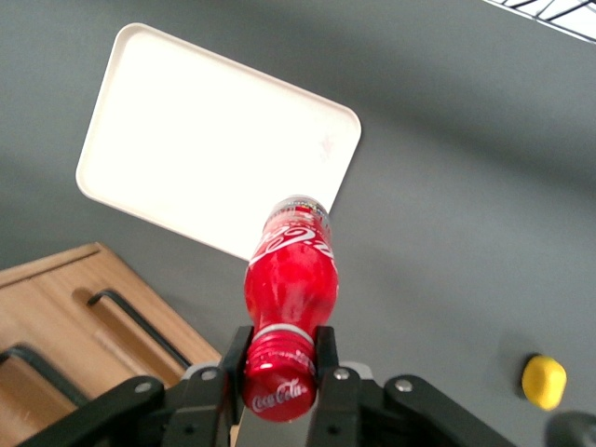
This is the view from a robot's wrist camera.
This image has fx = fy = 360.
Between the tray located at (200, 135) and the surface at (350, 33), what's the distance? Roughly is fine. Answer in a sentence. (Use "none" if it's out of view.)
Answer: The real-world distance between the tray located at (200, 135) and the surface at (350, 33) is approximately 27 cm.
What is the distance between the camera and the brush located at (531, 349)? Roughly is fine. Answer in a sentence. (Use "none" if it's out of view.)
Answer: none
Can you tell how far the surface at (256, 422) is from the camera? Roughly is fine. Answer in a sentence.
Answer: The depth of the surface at (256, 422) is 62 cm.
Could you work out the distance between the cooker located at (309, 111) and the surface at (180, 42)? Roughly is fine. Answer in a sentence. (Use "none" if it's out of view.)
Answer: none
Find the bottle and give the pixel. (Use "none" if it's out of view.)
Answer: (290, 270)
